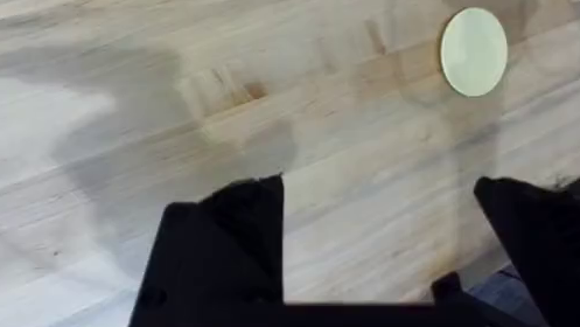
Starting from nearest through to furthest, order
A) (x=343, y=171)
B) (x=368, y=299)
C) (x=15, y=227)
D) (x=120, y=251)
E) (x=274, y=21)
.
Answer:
(x=15, y=227)
(x=120, y=251)
(x=274, y=21)
(x=343, y=171)
(x=368, y=299)

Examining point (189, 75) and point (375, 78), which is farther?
point (375, 78)

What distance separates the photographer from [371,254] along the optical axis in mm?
545

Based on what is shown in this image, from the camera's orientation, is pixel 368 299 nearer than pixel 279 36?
No

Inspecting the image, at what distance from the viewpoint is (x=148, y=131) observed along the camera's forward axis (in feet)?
1.38

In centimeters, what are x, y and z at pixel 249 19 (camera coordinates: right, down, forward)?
(-4.3, -15.3, 44.7)

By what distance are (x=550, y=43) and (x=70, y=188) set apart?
663mm

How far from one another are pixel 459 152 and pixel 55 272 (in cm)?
50.2

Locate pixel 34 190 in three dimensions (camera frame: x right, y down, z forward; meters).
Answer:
(-0.235, 0.025, 0.388)

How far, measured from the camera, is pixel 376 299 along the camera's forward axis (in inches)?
21.81

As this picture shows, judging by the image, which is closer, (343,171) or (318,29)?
(318,29)

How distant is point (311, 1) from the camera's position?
0.47 metres

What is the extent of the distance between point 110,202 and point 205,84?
0.15 meters

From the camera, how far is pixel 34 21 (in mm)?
372

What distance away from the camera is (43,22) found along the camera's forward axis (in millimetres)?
375

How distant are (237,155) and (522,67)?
0.44 metres

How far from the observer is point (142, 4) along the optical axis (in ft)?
1.33

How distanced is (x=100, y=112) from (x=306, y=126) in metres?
0.22

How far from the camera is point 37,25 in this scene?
37.3cm

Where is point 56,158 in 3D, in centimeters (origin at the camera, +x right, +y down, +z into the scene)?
(-21.7, -0.5, 39.1)

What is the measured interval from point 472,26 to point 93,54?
0.46m

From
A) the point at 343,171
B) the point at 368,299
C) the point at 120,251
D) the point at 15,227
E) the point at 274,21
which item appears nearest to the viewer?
the point at 15,227

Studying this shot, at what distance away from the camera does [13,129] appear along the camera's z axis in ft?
1.23
